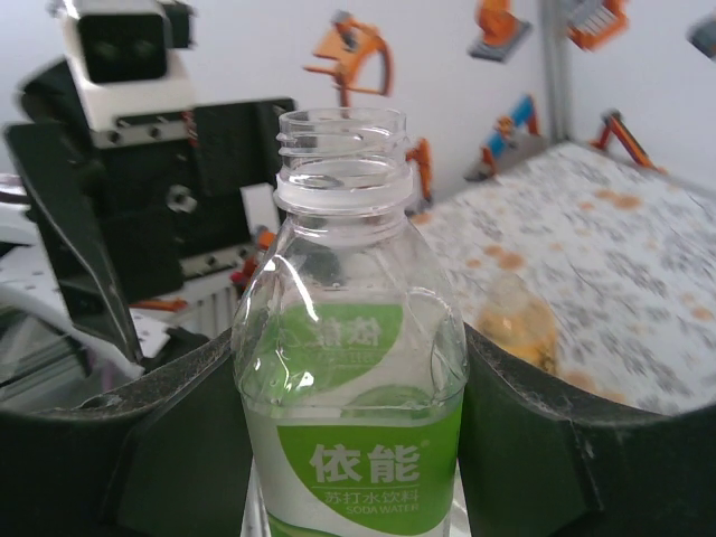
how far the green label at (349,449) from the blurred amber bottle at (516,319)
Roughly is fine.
about 266 millimetres
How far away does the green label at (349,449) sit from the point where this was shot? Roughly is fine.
about 93 millimetres
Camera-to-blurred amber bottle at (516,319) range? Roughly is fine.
about 330 millimetres
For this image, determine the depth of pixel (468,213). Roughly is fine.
about 787 millimetres
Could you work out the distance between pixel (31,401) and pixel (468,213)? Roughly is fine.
about 866 millimetres
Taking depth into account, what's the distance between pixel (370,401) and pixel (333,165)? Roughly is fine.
about 51 millimetres
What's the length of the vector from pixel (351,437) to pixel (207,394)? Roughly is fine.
about 31 millimetres
